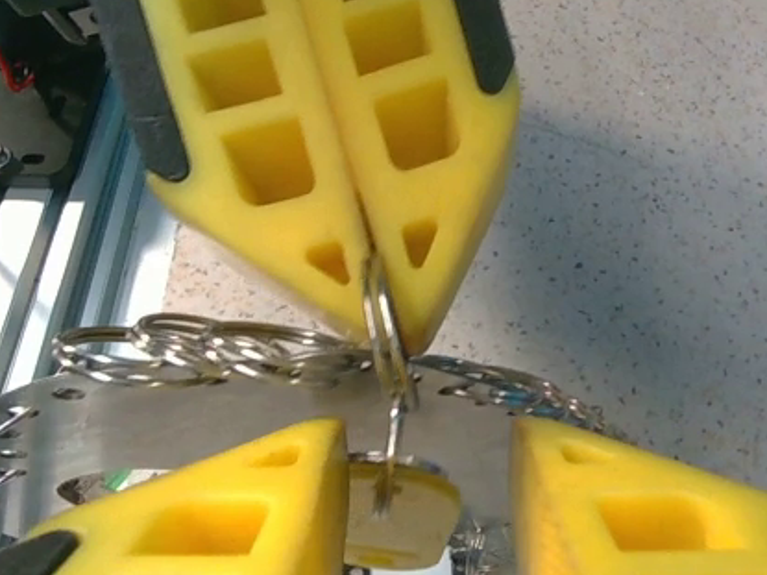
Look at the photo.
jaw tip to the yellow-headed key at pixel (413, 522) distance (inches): 1.3
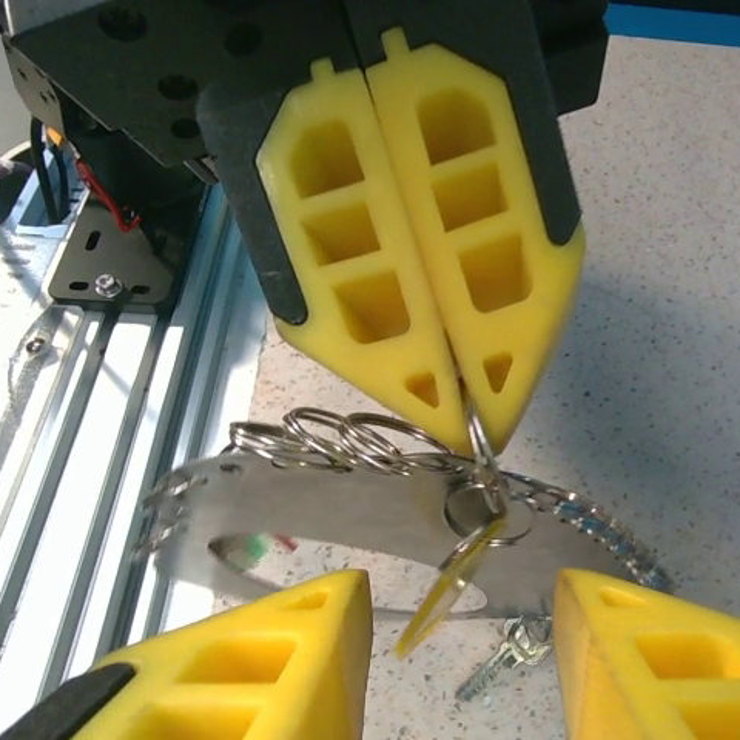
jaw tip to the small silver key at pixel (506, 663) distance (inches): 8.3
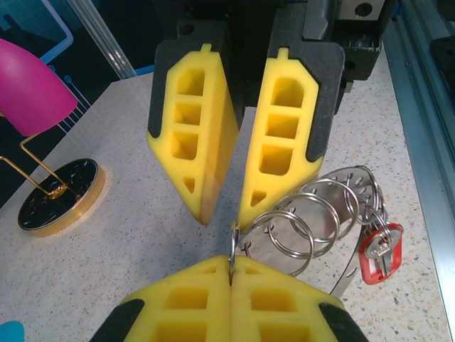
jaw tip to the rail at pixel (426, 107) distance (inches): 14.6
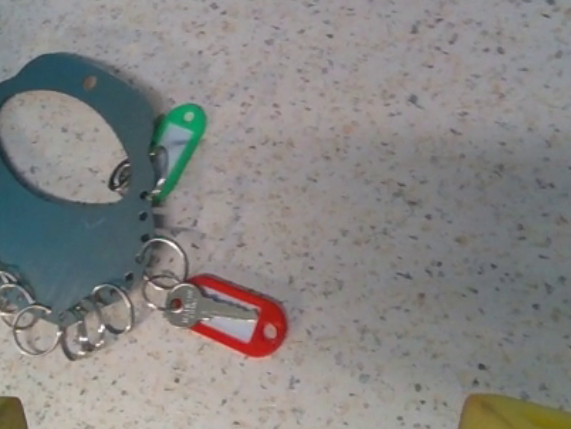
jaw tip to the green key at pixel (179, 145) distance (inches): 6.7
